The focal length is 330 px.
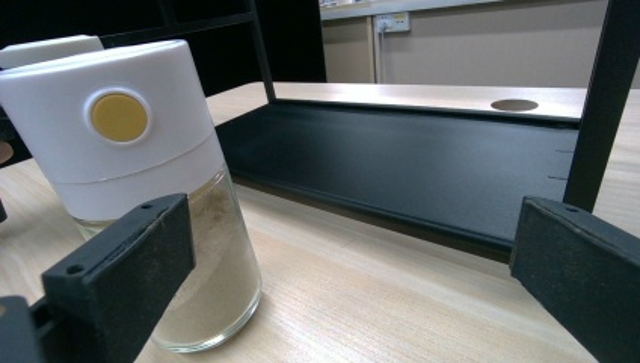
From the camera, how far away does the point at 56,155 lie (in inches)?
4.41

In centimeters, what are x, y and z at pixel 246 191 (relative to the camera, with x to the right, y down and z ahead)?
(-7.0, 0.9, 31.7)

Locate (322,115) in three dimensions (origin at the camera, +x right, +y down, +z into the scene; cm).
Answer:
(0.4, -9.0, 45.2)

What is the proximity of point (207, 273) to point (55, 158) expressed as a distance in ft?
0.243

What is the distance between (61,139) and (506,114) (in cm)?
38.8

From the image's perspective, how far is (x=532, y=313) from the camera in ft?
0.524

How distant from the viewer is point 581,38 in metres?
1.203

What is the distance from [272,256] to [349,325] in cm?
7.8

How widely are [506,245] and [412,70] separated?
1430mm

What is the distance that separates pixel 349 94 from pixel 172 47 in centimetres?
48.7

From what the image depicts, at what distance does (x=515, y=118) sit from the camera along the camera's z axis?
35.1cm

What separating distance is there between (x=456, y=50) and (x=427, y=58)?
0.117 meters

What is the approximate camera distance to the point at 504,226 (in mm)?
208

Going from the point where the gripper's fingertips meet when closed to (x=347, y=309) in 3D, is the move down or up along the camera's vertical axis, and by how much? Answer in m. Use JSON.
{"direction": "down", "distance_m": 0.063}

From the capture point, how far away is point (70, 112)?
0.105 meters

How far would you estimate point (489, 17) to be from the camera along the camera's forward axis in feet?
4.183

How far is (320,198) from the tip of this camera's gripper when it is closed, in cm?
15.4

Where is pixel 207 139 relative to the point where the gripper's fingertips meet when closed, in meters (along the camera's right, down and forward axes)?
(-0.056, -0.024, 0.028)

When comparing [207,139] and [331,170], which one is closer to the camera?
[207,139]

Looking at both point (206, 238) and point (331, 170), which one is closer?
point (206, 238)

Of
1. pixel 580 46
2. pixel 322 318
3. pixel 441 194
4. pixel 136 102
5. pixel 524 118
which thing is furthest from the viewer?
pixel 580 46

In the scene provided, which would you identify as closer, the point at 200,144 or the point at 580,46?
the point at 200,144

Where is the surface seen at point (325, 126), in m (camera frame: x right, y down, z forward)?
(0.007, -0.068, 0.409)

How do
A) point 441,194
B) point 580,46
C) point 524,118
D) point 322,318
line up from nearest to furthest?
point 322,318, point 441,194, point 524,118, point 580,46

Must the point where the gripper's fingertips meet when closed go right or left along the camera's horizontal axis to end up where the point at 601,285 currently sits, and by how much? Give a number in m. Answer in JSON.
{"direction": "right", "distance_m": 0.047}

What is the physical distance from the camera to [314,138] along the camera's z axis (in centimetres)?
38.0

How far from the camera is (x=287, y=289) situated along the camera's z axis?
0.197m
